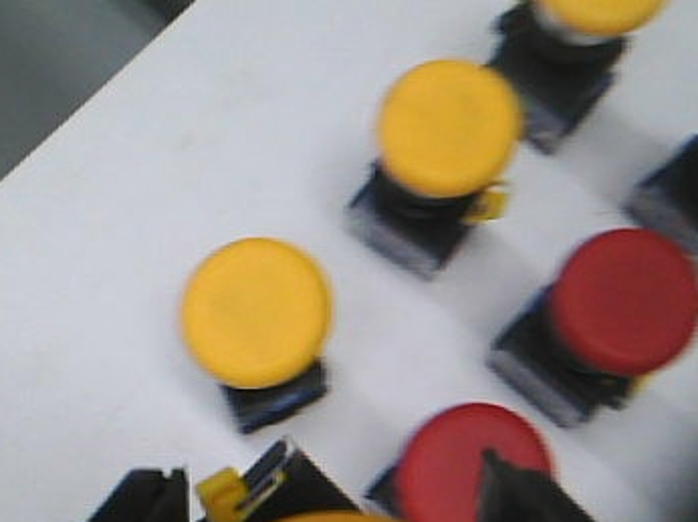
1. What would you say the width of the yellow button seen at x=257, y=299 is?
A) 0.8 cm
B) 3.6 cm
C) 1.3 cm
D) 2.2 cm
B) 3.6 cm
